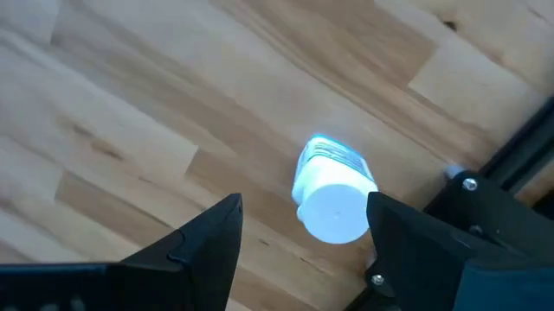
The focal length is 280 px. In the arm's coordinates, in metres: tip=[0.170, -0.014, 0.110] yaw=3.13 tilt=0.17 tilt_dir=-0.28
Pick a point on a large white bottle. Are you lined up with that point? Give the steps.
Large white bottle: at (331, 192)
Where the gripper would land: (317, 148)
Error right in the picture ≈ 0.009 m
Error up in the picture ≈ -0.013 m
Picture right, in the arm's axes = (cos(yaw), sin(yaw)) = (cos(3.13), sin(3.13)) = (-1.000, 0.012)
Picture up, in the arm's axes = (-sin(yaw), cos(yaw)) = (-0.012, -1.000)
Move = error right * picture right + error up * picture up = 0.009 * (-1.000, 0.012) + (-0.013) * (-0.012, -1.000) = (-0.009, 0.013) m
Target = tip + move = (0.170, -0.014) + (-0.009, 0.013) = (0.161, -0.001) m
Length of the move = sqrt((-0.009)^2 + 0.013^2) = 0.016 m
Lined up (within 0.02 m)? 0.016 < 0.02, so yes
